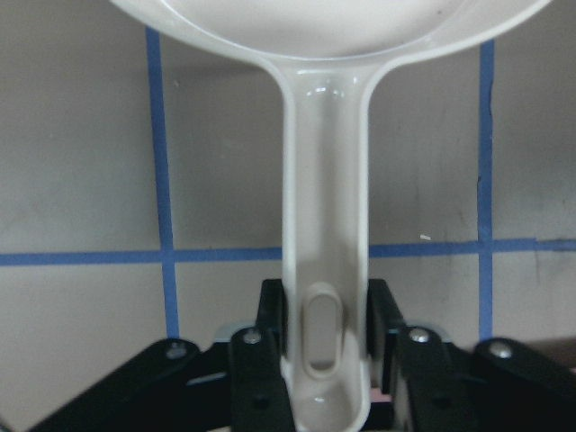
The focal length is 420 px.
Query: From the camera, how far is the point at [228, 177] in cm?
Result: 31.6
Query: Where along the depth axis is the point at [151, 266], counting from the camera in cm?
Result: 31.9
Query: What is the depth value of the point at [56, 352] in cm?
Result: 32.0
Query: What depth would a depth sensor at the camera report for the point at [421, 255] in cm?
Result: 31.2
Query: Depth to the point at [120, 201], please. Give it in cm.
Result: 31.8
Query: How far apart are the point at [421, 255] and the point at [84, 58] in real space, point to point in cm?
Result: 29.3
